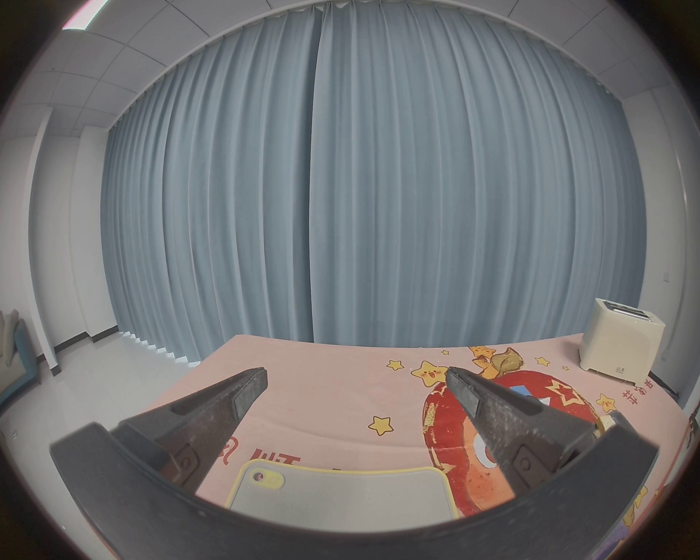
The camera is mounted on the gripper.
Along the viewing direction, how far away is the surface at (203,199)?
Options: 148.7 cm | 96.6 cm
96.6 cm
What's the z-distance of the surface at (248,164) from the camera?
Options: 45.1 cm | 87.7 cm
87.7 cm
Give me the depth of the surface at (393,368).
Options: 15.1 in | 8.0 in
15.1 in
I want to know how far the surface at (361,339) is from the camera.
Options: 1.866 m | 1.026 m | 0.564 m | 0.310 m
1.026 m
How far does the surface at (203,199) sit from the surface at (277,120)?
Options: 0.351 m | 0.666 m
0.666 m
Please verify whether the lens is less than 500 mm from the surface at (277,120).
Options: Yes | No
No
